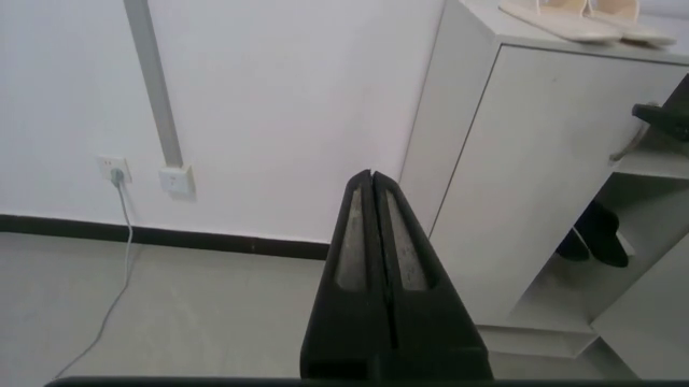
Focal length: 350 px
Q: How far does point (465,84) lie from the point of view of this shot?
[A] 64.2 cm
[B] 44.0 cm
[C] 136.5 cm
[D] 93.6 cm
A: [B] 44.0 cm
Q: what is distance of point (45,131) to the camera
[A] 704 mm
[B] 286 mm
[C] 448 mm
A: [A] 704 mm
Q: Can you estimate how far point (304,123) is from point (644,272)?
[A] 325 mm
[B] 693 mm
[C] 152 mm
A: [B] 693 mm
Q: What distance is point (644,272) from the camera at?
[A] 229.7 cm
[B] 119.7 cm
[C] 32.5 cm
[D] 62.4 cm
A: [D] 62.4 cm
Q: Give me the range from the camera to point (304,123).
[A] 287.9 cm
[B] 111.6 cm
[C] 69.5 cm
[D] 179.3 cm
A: [C] 69.5 cm
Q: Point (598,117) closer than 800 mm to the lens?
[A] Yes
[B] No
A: [A] Yes
